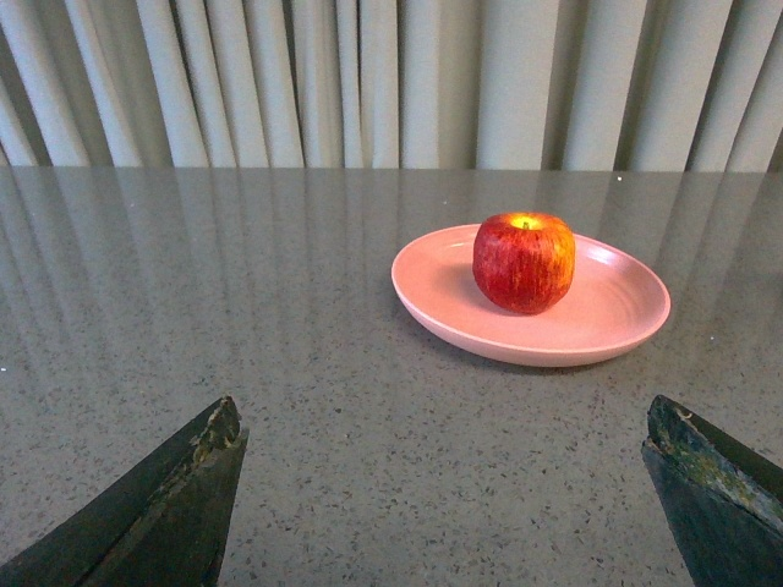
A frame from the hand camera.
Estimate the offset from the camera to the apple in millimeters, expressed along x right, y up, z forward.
(85, 33, 315)

